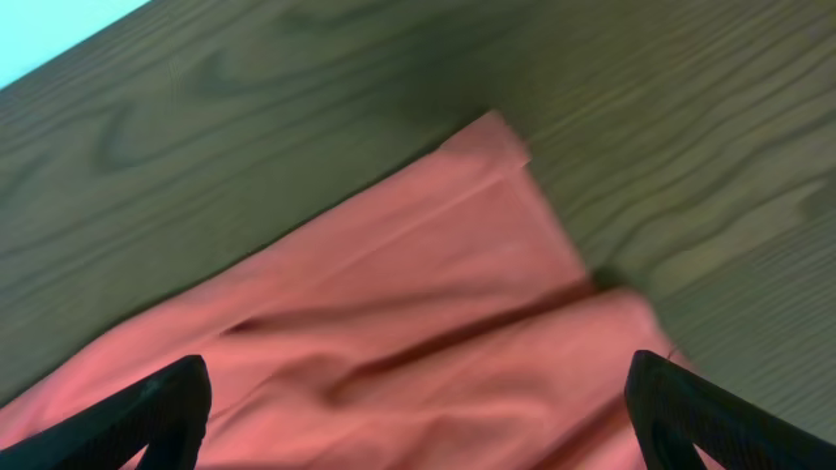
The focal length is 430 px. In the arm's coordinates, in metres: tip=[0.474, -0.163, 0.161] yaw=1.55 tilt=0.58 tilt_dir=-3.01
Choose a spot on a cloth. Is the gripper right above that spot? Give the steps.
Cloth: at (413, 341)
Going straight down, the gripper lands at: (442, 329)
Offset right in the image ~ -0.018 m
Offset up in the image ~ -0.007 m
Image right, in the arm's axes = (cos(yaw), sin(yaw)) = (cos(1.55), sin(1.55)) = (0.021, 1.000)
Image up, in the arm's axes = (-sin(yaw), cos(yaw)) = (-1.000, 0.021)
Move = offset right * image right + offset up * image up = -0.018 * (0.021, 1.000) + (-0.007) * (-1.000, 0.021) = (0.007, -0.018) m
New position = tip + move = (0.474, -0.163) + (0.007, -0.018) = (0.481, -0.181) m
Length of the move = sqrt(0.007**2 + (-0.018)**2) = 0.019 m
Lined up (within 0.02 m)? 0.019 < 0.02, so yes
